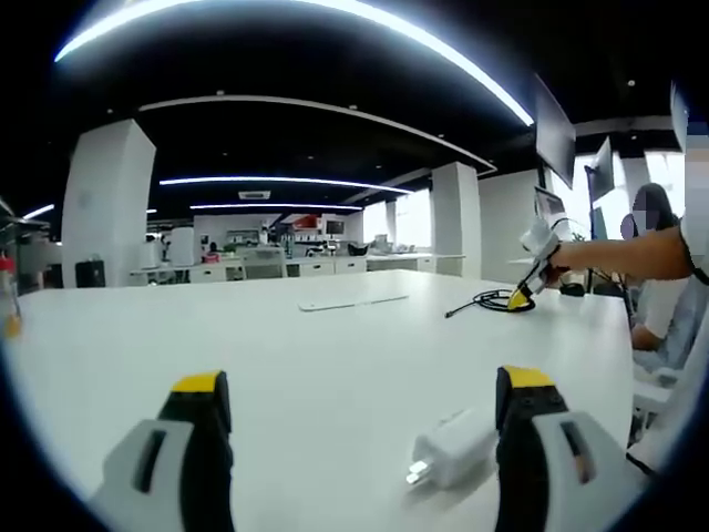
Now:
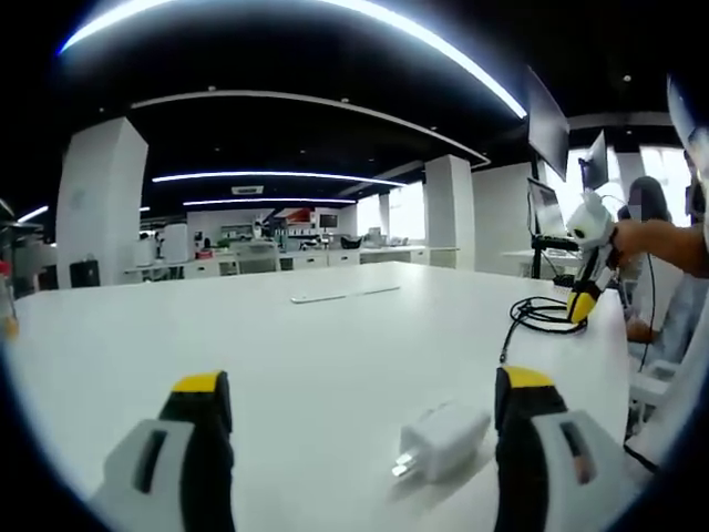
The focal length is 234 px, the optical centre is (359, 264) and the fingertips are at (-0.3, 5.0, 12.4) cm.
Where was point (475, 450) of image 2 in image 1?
[487, 458]
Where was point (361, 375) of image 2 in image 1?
[372, 384]
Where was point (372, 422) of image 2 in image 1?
[384, 431]
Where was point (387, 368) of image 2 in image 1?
[397, 378]
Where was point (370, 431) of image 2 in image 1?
[382, 440]
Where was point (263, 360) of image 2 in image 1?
[270, 368]
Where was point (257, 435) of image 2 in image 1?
[265, 441]
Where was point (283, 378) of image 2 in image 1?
[291, 386]
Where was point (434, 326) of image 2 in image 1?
[443, 335]
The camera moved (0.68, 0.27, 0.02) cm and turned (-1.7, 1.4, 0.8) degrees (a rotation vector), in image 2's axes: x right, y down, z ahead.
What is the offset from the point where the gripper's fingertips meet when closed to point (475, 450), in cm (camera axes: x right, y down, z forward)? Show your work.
Match in image 1: (487, 458)
Lens distortion: too large to triangulate
Depth ≈ 9.8 cm
Right of the camera ≈ 7.4 cm
Down from the camera ≈ 11.7 cm
From the fingertips = (right, down, depth) - fingertips = (7.4, 11.7, 9.8) - (-0.3, 5.0, 12.4) = (7.7, 6.7, -2.6) cm
Would closing now pinch that exact spot? no
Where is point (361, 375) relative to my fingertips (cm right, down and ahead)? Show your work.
Match in image 1: (372, 384)
Lens distortion: small
Corrected for the turn = (372, 384) rotated by (1.7, -1.4, -0.8) degrees = (368, 375)
Disparity in x = 368 - 361 = 7 px, too small to triangulate
Depth ≈ 22.7 cm
Right of the camera ≈ 0.2 cm
Down from the camera ≈ 11.6 cm
From the fingertips = (right, down, depth) - fingertips = (0.2, 11.6, 22.7) - (-0.3, 5.0, 12.4) = (0.5, 6.6, 10.3) cm
Would closing now pinch that exact spot? no
